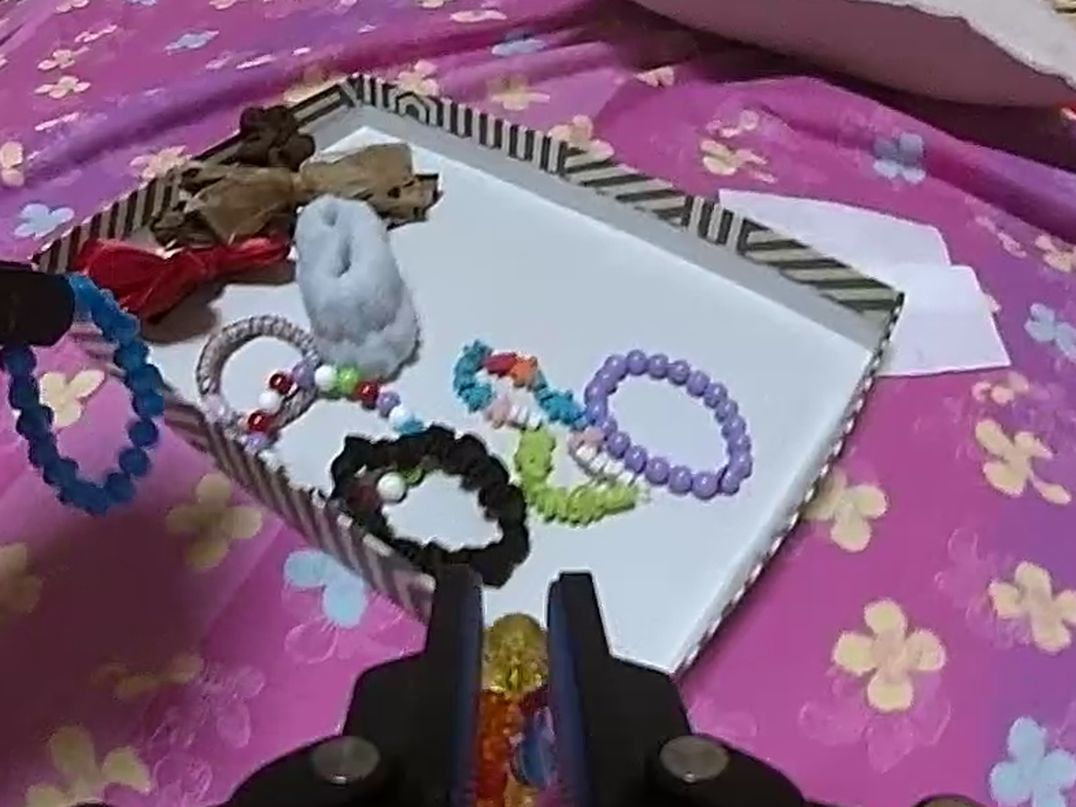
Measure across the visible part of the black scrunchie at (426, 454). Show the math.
Real size ~ 7.2 cm
Edges: (354, 437), (525, 557)
Size in pixels = sqrt((525 - 354)**2 + (557 - 437)**2) = 209 px
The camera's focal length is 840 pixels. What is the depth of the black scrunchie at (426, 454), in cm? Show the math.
Depth = focal length * real size / size in pixels = 840 * 7.2 / 209 = 28.9 cm
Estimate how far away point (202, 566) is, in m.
0.28
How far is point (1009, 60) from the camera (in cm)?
42.8
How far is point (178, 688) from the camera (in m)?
0.25
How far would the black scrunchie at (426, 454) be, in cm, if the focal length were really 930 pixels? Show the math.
Depth = focal length * real size / size in pixels = 930 * 7.2 / 209 = 32.0 cm
